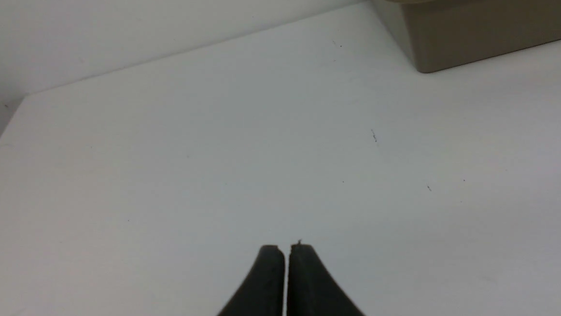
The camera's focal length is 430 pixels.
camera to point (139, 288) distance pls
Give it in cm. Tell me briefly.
That's 29.7 centimeters.
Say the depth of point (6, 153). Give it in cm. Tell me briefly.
Around 47.2 centimeters.
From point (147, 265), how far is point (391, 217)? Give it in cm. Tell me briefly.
About 17.5 centimeters.
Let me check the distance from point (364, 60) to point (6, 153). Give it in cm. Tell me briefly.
Straight line: 39.6 centimeters.
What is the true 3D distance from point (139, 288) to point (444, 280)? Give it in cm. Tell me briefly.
Close to 19.7 centimeters.
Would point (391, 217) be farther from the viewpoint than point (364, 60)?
No.
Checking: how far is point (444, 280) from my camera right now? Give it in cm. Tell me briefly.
Roughly 25.4 centimeters.
